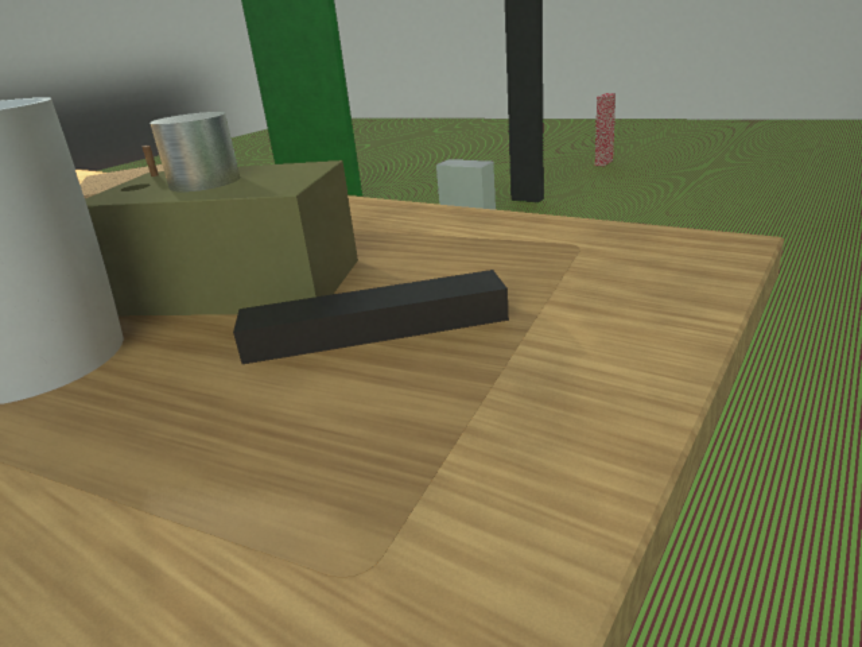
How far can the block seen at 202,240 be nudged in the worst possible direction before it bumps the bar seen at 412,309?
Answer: 1.9 cm
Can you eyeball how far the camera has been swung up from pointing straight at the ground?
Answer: 63 degrees
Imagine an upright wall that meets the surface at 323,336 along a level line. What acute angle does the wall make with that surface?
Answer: 0 degrees
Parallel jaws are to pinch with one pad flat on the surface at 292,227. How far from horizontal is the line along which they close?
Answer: 0 degrees
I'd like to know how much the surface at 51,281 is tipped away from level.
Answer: 87 degrees
